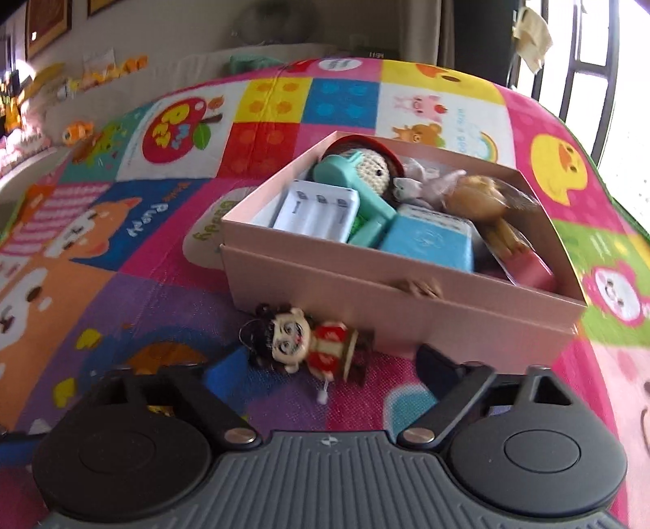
Operator: How far does the spot at pixel column 213, row 97 lie from the point of view of this shot in centimetres? Roughly is fine. Answer in JSON.
Robot: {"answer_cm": 39}
Operator: Is the distance from the camera to the spot at pixel column 230, row 457 greater than the distance to the spot at pixel column 375, row 318? Answer in JSON.
Robot: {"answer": false}
Operator: Give the depth of the spot at pixel column 202, row 134 relative to the camera. Report lengths in centimetres. Roughly is fine. Answer in JSON.
Robot: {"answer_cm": 38}
Operator: i need the depth for the spot at pixel column 346, row 422
Report lengths in centimetres. Roughly is fine. Answer in JSON.
Robot: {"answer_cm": 14}
Operator: Tell me the distance from the viewpoint to the spot at pixel column 501, row 61. Report lengths in centimetres. Roughly is fine. Answer in JSON.
Robot: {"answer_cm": 69}
Operator: How far away does the spot at pixel column 347, row 172 sit from the point where this was shot in centimetres? Roughly is fine. Answer in JSON.
Robot: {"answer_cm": 20}
Operator: How far does the spot at pixel column 501, row 61 sit from the spot at pixel column 230, row 457 in centimetres? Roughly is fine. Answer in JSON.
Robot: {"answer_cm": 114}
Operator: What is the direct line distance between the spot at pixel column 202, row 134 and the spot at pixel column 213, row 97 in centimetres? Roughly is fine. Answer in JSON.
Robot: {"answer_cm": 8}
